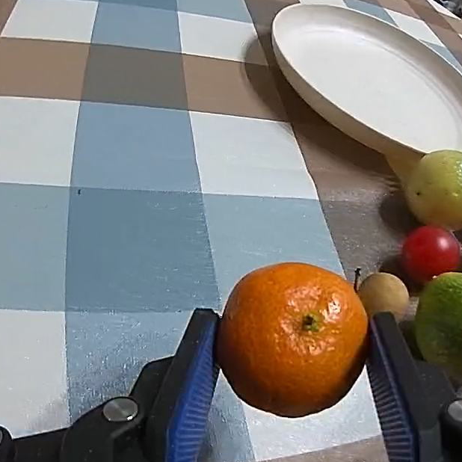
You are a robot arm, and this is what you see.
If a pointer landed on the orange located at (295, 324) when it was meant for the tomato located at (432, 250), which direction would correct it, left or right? right
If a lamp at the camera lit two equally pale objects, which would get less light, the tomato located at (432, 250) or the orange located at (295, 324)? the tomato
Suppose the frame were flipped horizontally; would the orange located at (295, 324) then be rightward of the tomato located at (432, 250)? yes
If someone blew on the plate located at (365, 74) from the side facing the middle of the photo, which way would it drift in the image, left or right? right
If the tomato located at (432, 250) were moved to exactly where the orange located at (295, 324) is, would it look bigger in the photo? yes
